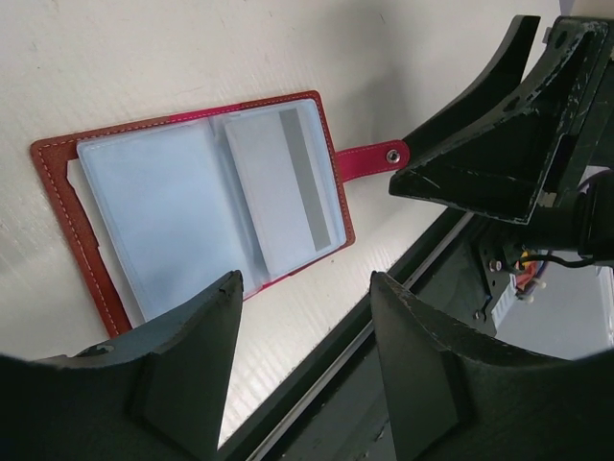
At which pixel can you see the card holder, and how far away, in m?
[206,203], 0.188 m

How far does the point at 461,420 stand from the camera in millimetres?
60

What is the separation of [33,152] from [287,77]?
139 millimetres

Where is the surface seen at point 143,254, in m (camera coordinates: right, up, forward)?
(-0.075, -0.008, 0.170)

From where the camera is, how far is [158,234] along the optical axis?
174 mm

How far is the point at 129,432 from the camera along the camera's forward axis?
62 mm

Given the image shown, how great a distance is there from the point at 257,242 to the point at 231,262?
1.9cm

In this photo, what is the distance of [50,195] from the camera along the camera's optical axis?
152 millimetres

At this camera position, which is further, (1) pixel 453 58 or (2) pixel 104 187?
(1) pixel 453 58

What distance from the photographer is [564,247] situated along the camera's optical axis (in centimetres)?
37.3

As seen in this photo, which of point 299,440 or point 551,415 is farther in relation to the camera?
point 299,440

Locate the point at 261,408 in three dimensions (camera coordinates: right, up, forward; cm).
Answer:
(-2.9, -10.4, 22.7)

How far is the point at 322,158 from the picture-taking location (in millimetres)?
233

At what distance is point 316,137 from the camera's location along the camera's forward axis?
0.23 m

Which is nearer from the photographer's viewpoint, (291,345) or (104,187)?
(104,187)

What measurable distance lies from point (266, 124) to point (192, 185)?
55 millimetres

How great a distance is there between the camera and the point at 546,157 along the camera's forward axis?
19.4 cm

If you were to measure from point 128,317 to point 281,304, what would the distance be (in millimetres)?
89
